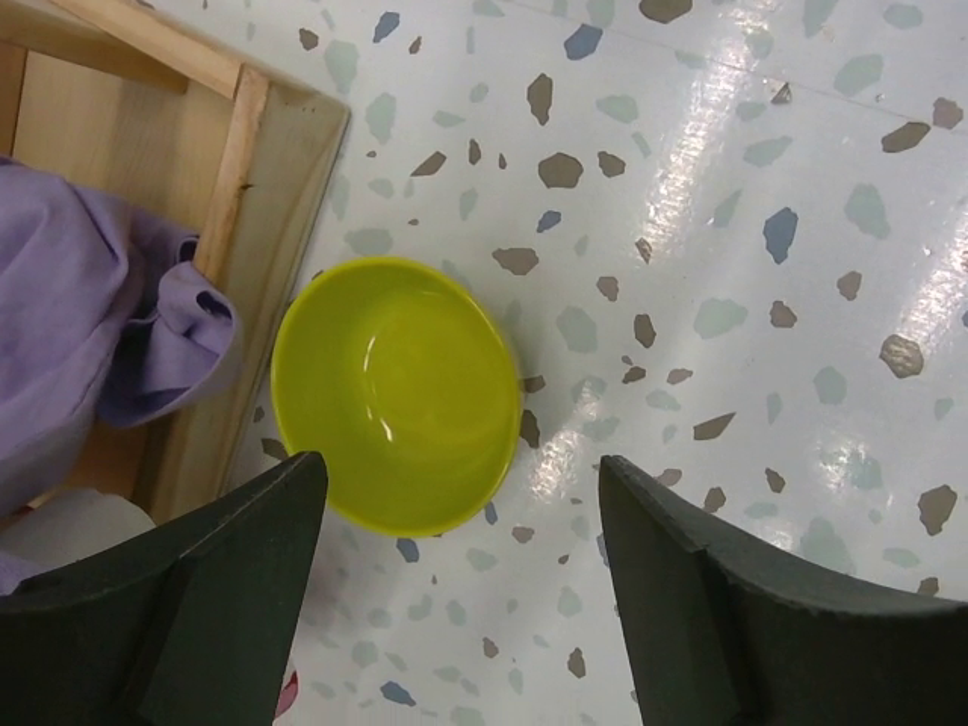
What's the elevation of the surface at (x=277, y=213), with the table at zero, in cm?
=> 2.8
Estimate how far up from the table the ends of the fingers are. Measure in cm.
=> 11.7
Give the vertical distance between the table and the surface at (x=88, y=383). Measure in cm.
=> 10.5
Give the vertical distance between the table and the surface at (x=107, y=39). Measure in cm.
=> 5.3
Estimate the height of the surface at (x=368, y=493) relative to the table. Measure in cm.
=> 3.8
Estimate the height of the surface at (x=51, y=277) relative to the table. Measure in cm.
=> 9.4
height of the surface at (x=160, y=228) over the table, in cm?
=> 1.8
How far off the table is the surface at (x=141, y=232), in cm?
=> 2.1
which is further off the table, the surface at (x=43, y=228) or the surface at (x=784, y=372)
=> surface at (x=43, y=228)
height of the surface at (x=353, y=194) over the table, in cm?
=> 0.0
